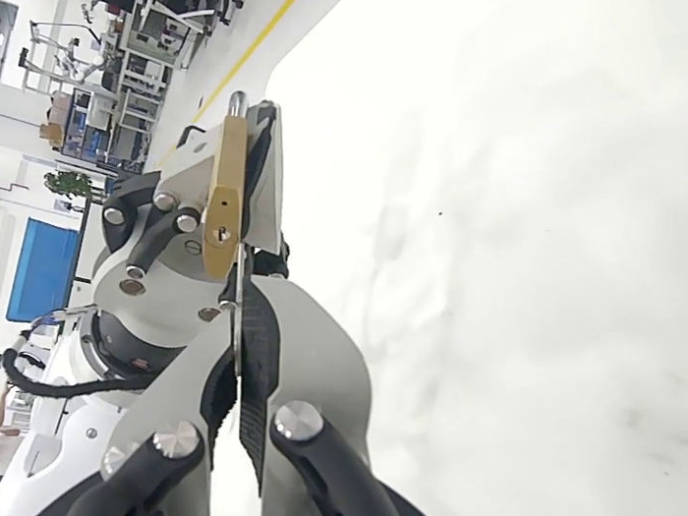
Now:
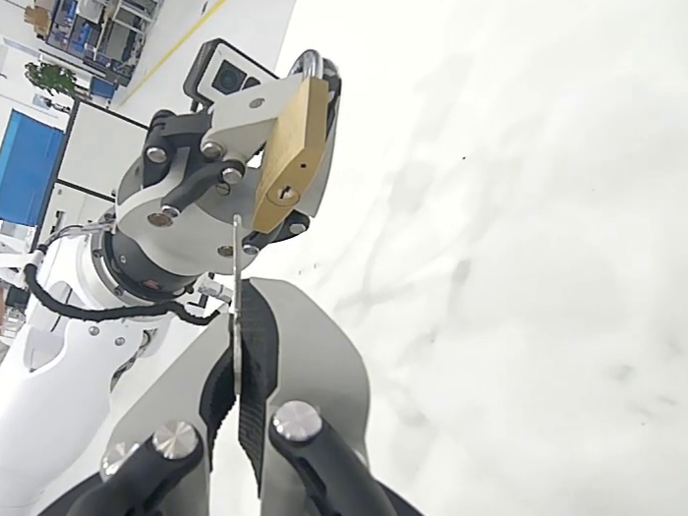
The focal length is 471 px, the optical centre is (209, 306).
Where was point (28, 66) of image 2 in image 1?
[47, 176]
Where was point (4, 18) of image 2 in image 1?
[22, 137]
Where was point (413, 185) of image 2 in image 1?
[393, 232]
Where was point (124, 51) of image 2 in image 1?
[132, 151]
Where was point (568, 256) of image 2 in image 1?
[560, 281]
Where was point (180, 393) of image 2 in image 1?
moved
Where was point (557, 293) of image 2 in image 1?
[557, 323]
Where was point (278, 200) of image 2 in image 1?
moved
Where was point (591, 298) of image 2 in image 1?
[593, 323]
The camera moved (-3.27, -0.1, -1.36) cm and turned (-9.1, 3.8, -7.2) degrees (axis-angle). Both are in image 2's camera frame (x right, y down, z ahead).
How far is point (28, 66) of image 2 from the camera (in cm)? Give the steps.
Same point in image 1: (47, 176)
Lens distortion: small
Without the rotation = (47, 176) rotated by (9.1, -3.8, 7.2) degrees = (24, 63)
Parallax in x = 24 − 28 = -4 px, too small to triangulate
Depth by eye ≈ 631.9 cm
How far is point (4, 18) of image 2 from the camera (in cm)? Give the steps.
Same point in image 1: (22, 137)
Lens distortion: too large to triangulate
Depth by eye ≈ 623.0 cm
